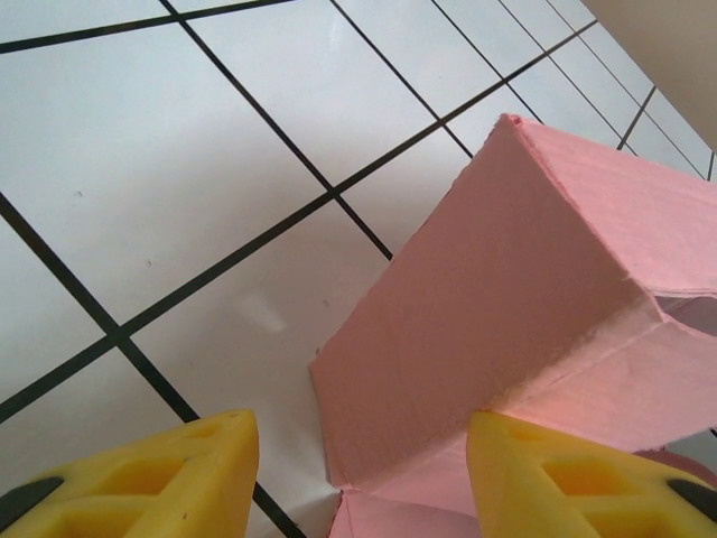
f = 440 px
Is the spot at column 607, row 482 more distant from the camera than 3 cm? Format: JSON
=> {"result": true}
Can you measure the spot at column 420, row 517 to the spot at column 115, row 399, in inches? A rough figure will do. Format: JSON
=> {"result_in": 4}
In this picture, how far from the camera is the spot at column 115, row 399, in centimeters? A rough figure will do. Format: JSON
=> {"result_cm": 12}
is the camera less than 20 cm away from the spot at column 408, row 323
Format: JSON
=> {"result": true}
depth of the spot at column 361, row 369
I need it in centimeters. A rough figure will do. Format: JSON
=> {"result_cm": 12}
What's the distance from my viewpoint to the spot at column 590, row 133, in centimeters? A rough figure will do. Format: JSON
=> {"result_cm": 35}
